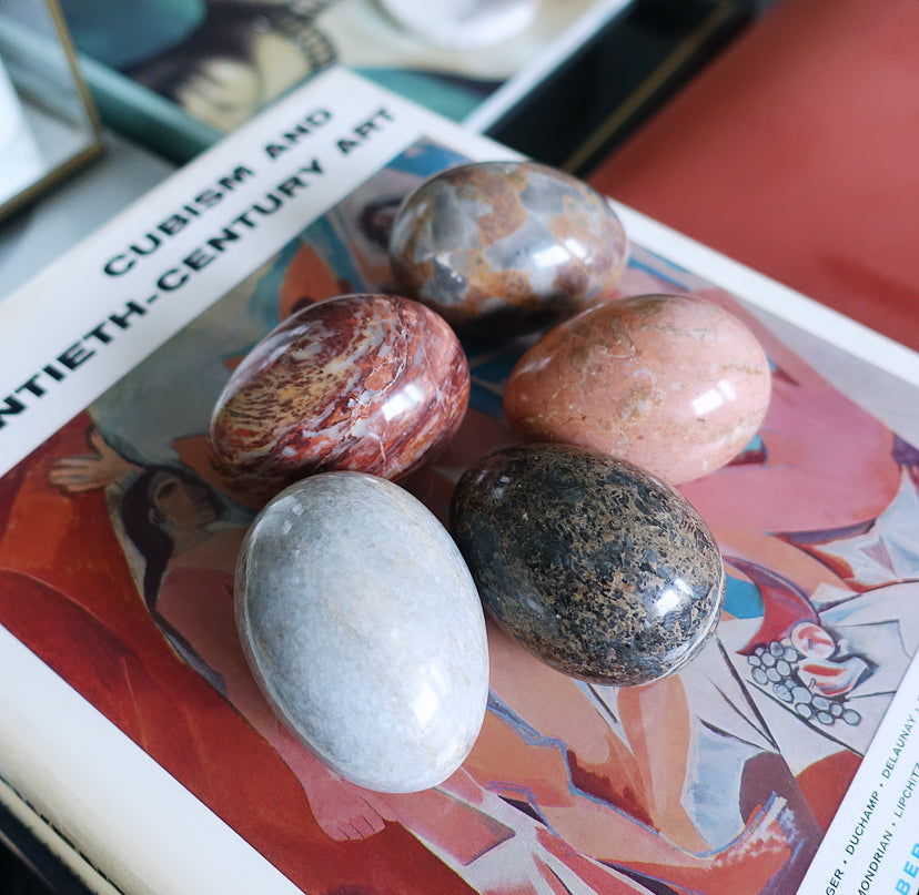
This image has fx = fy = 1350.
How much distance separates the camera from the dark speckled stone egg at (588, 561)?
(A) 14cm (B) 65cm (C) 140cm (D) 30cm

D

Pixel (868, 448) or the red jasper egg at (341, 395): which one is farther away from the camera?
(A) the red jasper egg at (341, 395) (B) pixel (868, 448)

B

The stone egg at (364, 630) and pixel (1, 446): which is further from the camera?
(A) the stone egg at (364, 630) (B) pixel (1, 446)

B

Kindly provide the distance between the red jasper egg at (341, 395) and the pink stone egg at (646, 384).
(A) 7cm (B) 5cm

A

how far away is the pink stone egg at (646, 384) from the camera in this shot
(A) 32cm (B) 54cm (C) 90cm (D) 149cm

A

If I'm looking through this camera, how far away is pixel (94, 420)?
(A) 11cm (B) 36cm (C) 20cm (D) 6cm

B

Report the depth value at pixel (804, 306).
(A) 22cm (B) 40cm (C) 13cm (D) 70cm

B

